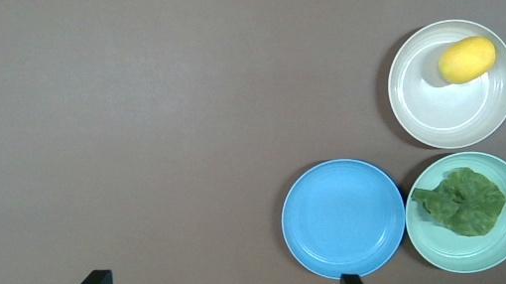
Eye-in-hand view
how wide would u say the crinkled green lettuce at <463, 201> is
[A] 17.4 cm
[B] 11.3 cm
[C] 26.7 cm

[B]

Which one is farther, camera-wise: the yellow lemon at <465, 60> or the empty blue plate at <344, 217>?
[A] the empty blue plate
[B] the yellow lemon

[A]

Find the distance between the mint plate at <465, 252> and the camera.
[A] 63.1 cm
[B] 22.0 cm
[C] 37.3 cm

[A]

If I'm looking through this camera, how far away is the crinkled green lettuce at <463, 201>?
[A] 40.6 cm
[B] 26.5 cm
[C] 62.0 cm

[C]

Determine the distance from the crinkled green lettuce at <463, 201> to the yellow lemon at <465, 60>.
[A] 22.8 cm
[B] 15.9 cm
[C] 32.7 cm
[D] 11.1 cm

[A]

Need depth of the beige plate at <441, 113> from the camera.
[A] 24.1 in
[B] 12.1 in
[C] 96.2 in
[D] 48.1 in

[A]

